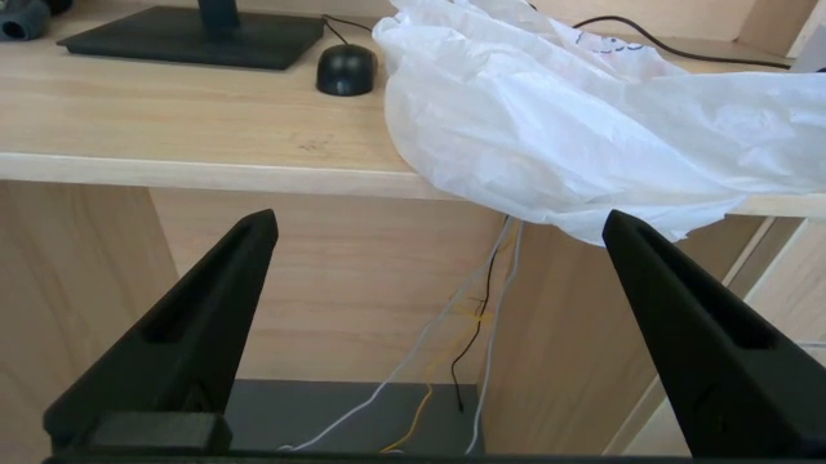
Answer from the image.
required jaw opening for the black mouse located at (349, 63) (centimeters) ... 5
